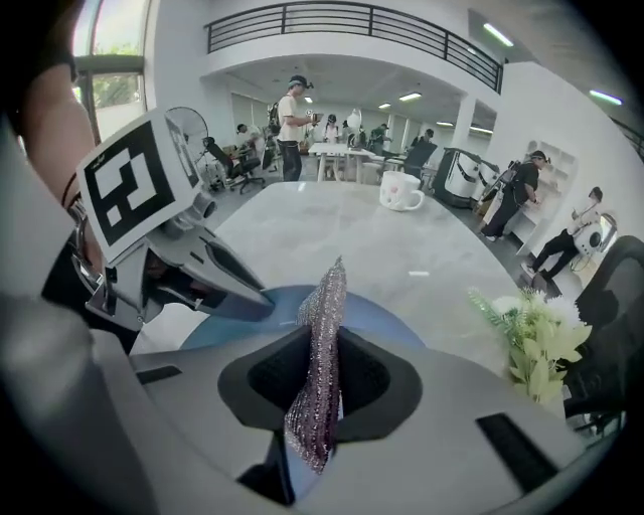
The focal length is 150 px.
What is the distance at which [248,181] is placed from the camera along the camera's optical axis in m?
2.59

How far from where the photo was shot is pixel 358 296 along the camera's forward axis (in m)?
0.16

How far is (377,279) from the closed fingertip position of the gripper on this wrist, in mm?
143

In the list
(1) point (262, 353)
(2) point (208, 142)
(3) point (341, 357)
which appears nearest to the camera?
(1) point (262, 353)

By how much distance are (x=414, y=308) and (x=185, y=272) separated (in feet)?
0.80

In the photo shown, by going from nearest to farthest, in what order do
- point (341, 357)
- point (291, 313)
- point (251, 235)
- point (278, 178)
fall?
point (341, 357) < point (291, 313) < point (251, 235) < point (278, 178)

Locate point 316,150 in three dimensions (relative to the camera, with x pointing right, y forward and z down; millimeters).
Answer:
(-71, 1281, -959)

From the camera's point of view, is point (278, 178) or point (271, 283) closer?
point (271, 283)

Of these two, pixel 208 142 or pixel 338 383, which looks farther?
pixel 208 142

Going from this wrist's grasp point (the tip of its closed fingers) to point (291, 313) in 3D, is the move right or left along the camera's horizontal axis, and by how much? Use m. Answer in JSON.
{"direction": "left", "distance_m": 0.030}

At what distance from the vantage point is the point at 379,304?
188mm

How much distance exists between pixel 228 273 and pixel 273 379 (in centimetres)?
9.2

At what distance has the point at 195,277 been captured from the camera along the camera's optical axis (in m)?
0.08

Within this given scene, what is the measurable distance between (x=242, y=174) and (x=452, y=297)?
10.515ft

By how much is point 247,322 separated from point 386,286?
188 mm

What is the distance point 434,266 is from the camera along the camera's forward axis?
241 millimetres

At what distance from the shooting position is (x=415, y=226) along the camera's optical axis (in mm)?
335

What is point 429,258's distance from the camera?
0.26m

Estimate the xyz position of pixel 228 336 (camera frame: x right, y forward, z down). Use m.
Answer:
(-0.103, 0.137, 0.091)

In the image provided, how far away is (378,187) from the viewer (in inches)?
20.83

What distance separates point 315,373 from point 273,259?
0.623 ft

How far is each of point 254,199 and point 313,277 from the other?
1.100ft

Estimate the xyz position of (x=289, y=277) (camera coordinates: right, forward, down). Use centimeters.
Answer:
(-5.0, 21.7, 3.7)

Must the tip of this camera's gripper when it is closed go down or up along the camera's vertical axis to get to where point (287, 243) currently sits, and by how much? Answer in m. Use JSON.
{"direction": "up", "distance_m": 0.068}

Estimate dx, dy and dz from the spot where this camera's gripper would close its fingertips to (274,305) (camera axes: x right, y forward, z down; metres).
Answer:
(-0.048, 0.052, 0.006)

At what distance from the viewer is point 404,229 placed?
322mm

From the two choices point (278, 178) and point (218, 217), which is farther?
point (278, 178)
